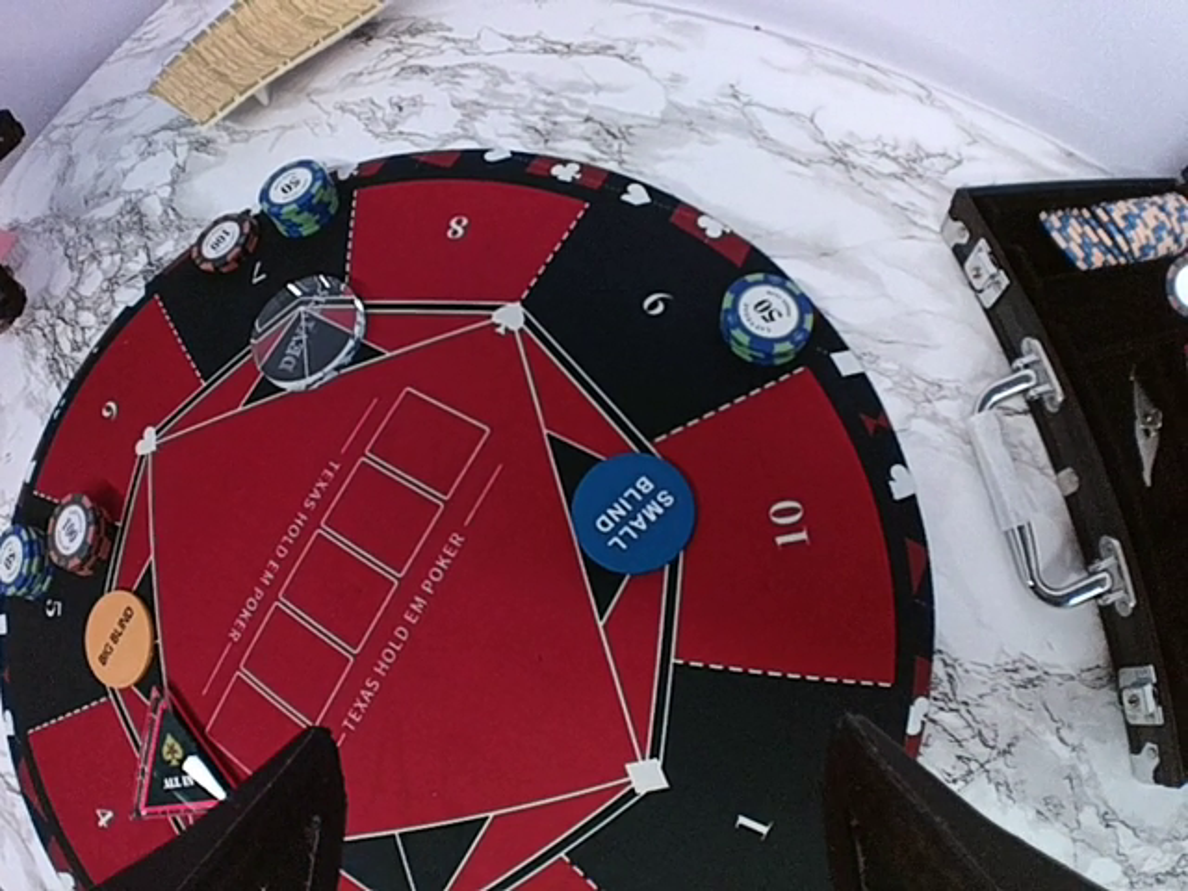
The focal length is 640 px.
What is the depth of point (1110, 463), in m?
0.205
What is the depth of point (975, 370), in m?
0.263
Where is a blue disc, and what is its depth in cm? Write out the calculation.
Location: (633, 502)
Endpoints: (574, 528), (693, 499)
Size in pixels = √((693 - 574)² + (528 - 499)²) = 122 px
Real size ≈ 4.8 cm
Distance = focal length × real size / size in pixels = 640 × 4.8 / 122 = 25.2 cm
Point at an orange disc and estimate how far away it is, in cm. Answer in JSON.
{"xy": [117, 635], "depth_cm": 24.6}
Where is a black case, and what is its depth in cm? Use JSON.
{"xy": [1107, 325], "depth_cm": 24.5}
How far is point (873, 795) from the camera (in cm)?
7.5
